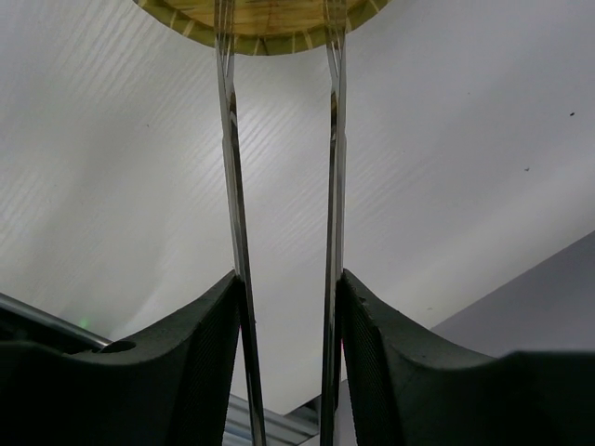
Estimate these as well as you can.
Query: Give the horizontal offset in the image from the fingertips to the round yellow woven plate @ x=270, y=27. (Unit: cm)
Result: 1.0 cm left
Query: How far to go forward till I'm level with the round yellow woven plate? (Unit: cm)
Result: 11.7 cm
